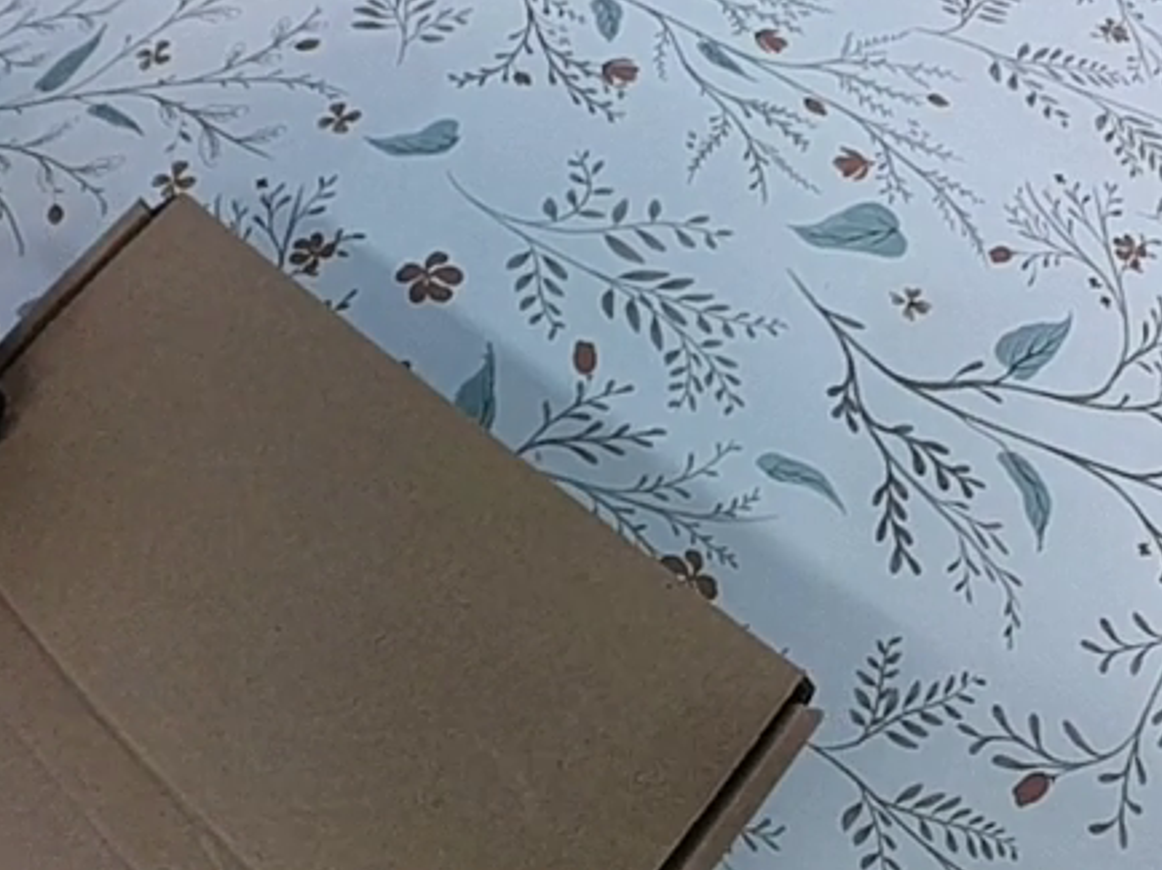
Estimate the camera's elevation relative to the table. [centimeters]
It's 21.0 centimetres up.
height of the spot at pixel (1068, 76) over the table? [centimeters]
It's 0.0 centimetres up.
